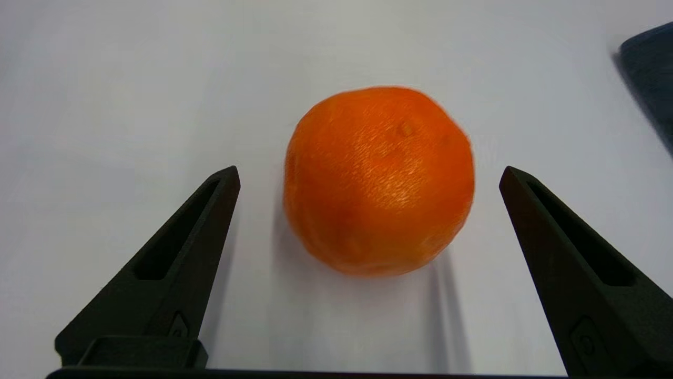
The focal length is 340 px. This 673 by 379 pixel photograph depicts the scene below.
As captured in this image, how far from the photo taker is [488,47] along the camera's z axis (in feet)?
0.86

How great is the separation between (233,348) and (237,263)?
0.121ft

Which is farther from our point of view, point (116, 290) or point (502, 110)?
point (502, 110)

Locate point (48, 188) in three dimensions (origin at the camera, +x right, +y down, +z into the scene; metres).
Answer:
(-0.145, -0.001, 0.169)

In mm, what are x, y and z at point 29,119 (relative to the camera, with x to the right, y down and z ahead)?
(-172, -40, 188)

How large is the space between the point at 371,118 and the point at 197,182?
0.353 ft

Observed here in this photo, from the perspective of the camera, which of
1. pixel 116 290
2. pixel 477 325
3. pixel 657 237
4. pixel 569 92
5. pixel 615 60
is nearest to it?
pixel 116 290

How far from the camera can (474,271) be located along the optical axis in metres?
0.17

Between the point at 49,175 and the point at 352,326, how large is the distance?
0.17 metres

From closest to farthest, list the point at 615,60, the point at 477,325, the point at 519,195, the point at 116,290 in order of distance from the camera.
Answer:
1. the point at 116,290
2. the point at 519,195
3. the point at 477,325
4. the point at 615,60

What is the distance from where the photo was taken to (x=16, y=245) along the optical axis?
153 mm

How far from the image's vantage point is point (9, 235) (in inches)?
6.12

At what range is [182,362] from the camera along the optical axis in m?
0.06

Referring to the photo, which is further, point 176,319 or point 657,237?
point 657,237

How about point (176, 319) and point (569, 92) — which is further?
point (569, 92)

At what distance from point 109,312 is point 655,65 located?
0.35 meters

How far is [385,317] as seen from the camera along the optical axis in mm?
153

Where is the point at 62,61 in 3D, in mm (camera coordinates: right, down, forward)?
(-174, -82, 213)

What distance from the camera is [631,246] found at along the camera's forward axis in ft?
0.61

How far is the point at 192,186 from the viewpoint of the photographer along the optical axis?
6.96 inches

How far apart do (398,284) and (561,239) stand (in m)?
0.08

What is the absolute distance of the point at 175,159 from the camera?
184 mm

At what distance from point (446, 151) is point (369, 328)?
0.09m
